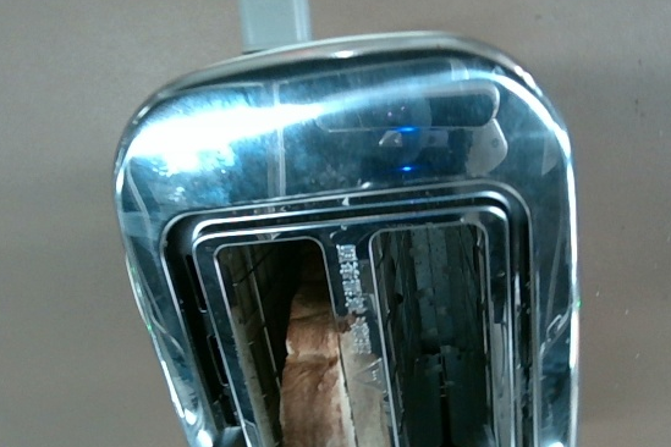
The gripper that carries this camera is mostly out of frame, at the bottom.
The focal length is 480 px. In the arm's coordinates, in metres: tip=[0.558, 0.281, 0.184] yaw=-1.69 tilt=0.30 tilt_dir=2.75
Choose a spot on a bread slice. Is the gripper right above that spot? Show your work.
Bread slice: pixel (328, 436)
Spot straight below the gripper: (356, 444)
Error right in the image ≈ -0.006 m
Error up in the image ≈ 0.015 m
Image right, in the arm's axes = (cos(yaw), sin(yaw)) = (cos(-1.69), sin(-1.69)) = (-0.119, -0.993)
Image up, in the arm's axes = (-sin(yaw), cos(yaw)) = (0.993, -0.119)
Move = error right * image right + error up * image up = -0.006 * (-0.119, -0.993) + 0.015 * (0.993, -0.119) = (0.016, 0.004) m
Target = tip + move = (0.558, 0.281) + (0.016, 0.004) = (0.574, 0.285) m
Distance to move = sqrt(0.016^2 + 0.004^2) = 0.016 m
Lined up (within 0.02 m)? 0.016 < 0.02, so yes
